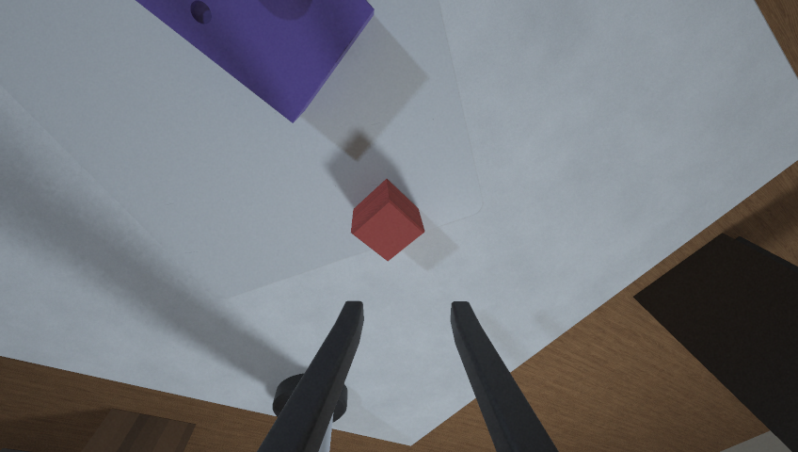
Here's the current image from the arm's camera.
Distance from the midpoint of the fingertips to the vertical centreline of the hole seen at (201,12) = 157 mm
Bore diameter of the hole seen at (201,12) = 9 mm
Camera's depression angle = 58 degrees
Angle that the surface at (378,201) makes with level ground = 89 degrees
